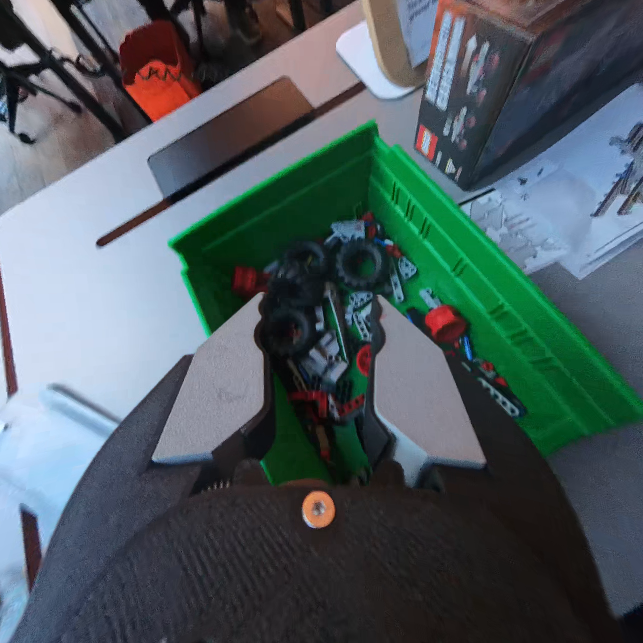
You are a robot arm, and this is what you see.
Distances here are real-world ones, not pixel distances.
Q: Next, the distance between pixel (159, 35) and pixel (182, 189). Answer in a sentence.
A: The Euclidean distance from pixel (159, 35) to pixel (182, 189) measures 179.5 cm.
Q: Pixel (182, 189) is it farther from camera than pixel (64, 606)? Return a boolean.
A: True
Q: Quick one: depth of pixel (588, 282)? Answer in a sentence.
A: From the look of it, pixel (588, 282) is 26.4 cm from the camera.
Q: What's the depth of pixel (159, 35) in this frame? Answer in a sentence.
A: The distance between the lens and pixel (159, 35) is 142.3 cm.
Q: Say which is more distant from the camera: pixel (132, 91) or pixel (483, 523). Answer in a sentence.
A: Of pixel (132, 91) and pixel (483, 523), the camera is farther from pixel (132, 91).
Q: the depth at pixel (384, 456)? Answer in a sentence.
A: Looking through the camera, pixel (384, 456) is about 7.2 cm away.
